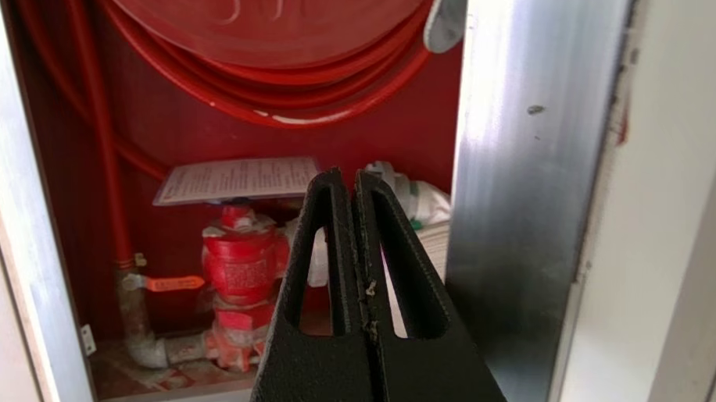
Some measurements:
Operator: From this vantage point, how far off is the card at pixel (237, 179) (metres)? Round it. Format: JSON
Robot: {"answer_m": 0.63}
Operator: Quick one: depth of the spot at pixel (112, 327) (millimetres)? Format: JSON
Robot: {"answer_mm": 700}
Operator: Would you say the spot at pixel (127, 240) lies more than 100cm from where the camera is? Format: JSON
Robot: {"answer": false}
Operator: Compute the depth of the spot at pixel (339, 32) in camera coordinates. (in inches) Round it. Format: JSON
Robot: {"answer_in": 21}
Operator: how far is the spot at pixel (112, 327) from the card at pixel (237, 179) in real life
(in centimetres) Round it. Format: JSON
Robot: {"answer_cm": 30}
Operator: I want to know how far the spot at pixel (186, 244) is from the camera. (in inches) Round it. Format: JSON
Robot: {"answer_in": 29}
